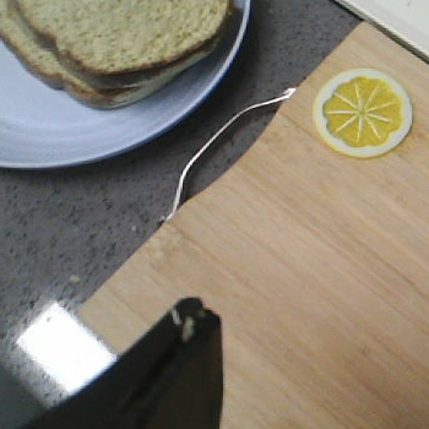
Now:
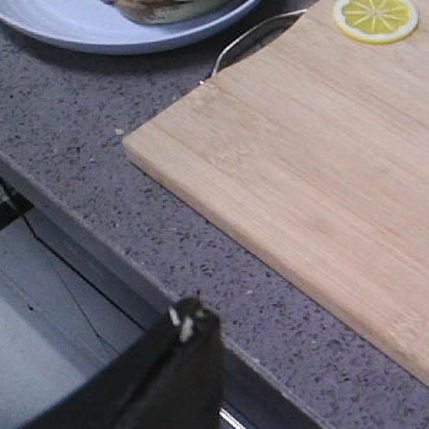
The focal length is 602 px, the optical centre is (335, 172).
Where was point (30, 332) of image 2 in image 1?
hidden
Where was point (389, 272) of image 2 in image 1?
out of view
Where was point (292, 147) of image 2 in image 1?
[263, 319]
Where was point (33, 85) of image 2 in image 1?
out of view
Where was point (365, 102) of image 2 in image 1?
[346, 249]
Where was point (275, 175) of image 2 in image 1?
[243, 361]
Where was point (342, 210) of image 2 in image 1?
[316, 409]
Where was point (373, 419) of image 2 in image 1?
out of view
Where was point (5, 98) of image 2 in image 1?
out of view
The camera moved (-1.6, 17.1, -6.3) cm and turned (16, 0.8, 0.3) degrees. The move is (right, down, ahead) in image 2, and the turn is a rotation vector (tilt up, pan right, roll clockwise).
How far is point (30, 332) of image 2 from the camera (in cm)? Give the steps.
Match in image 1: hidden, so can't triangulate
Depth: about 120.9 cm
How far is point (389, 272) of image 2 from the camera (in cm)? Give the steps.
Match in image 1: out of view, so can't triangulate
Depth: about 29.2 cm
